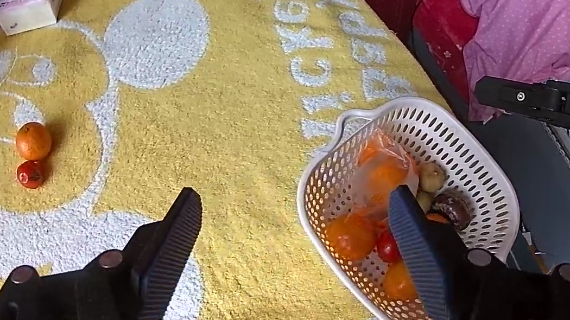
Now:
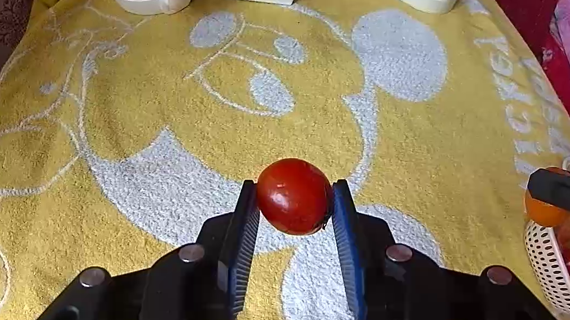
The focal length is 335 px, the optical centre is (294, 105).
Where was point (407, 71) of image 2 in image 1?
[157, 55]
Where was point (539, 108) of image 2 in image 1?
[347, 49]
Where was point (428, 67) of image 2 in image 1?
[183, 43]
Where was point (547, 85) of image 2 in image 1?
[371, 18]
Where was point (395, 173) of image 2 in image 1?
[133, 173]
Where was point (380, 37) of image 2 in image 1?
[133, 27]
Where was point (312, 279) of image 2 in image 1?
hidden
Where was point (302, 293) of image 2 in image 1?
hidden
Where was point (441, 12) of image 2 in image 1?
out of view
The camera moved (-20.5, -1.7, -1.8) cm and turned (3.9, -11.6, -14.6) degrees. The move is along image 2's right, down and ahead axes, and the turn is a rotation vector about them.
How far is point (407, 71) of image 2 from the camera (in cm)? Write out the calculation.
Same point in image 1: (157, 55)
Lens distortion: too large to triangulate
Depth ≈ 39.6 cm
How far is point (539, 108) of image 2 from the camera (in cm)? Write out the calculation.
Same point in image 1: (347, 49)
Lens distortion: too large to triangulate
Depth ≈ 39.2 cm
